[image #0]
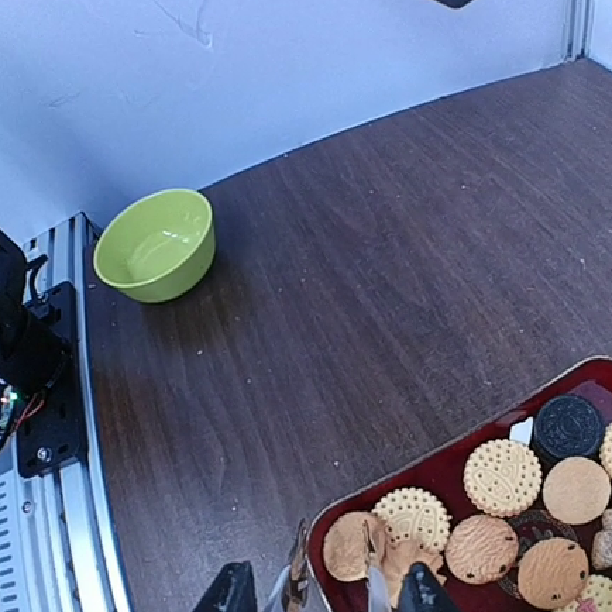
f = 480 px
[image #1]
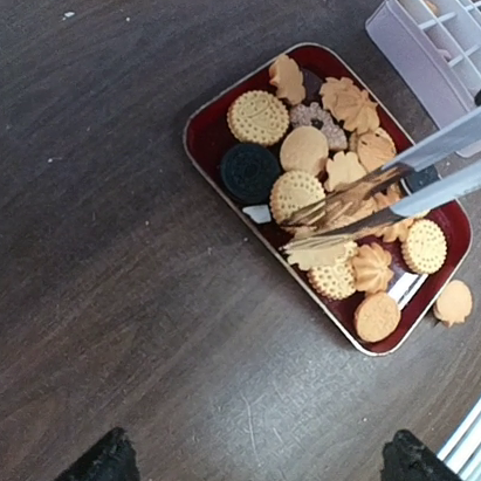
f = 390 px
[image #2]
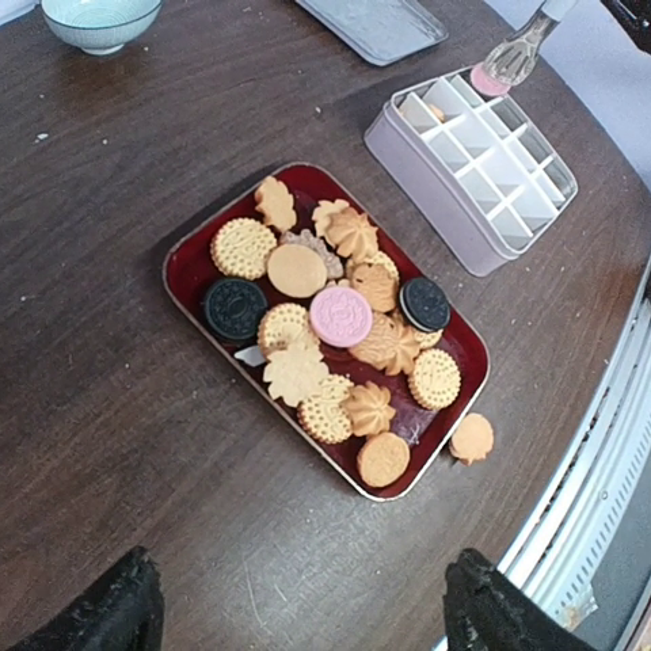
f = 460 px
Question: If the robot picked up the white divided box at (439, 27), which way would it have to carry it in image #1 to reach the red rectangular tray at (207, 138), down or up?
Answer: down

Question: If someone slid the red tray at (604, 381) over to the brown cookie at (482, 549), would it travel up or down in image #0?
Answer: down

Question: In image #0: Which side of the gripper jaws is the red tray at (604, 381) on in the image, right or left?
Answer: right

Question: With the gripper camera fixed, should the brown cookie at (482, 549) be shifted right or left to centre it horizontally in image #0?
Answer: left

